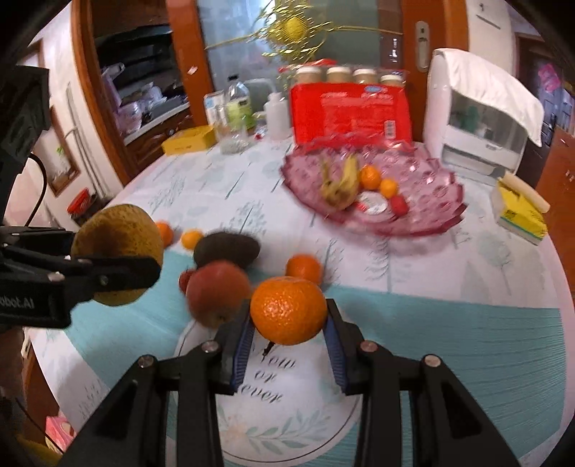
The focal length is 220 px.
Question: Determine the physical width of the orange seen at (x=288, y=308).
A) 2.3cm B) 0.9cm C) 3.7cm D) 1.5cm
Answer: C)

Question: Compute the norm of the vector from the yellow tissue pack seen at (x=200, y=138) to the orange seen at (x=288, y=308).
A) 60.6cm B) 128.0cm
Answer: A)

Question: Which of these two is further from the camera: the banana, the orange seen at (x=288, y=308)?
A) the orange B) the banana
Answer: B)

